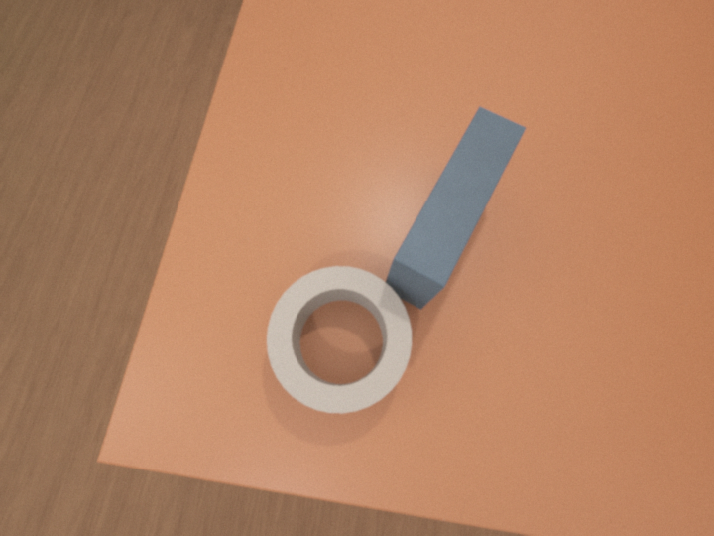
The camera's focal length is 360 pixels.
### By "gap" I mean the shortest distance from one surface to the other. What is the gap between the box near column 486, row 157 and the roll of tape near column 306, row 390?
5 millimeters

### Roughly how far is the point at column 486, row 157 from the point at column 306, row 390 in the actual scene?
226 millimeters

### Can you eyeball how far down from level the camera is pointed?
74°

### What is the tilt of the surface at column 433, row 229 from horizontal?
0°

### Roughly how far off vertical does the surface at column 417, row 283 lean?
0°

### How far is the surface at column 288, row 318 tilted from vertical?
89°

